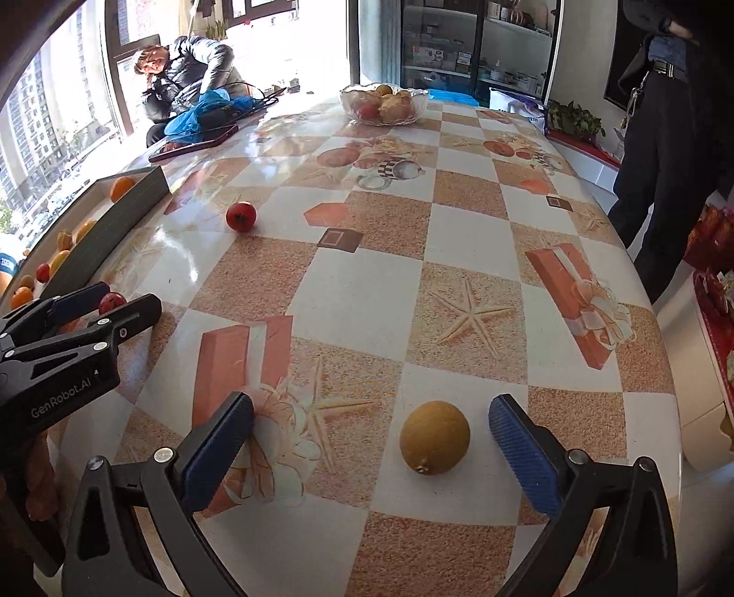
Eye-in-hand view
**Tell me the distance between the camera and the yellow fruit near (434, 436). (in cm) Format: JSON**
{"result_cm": 8.4}

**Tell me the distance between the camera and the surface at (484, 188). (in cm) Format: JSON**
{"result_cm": 21.6}

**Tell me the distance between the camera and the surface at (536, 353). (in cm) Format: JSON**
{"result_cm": 12.5}

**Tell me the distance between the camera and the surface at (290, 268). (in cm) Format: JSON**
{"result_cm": 15.9}

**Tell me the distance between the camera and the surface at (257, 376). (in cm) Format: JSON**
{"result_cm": 11.9}

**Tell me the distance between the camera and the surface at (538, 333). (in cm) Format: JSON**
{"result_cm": 13.2}

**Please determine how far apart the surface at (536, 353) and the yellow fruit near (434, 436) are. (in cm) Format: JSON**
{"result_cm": 7.8}

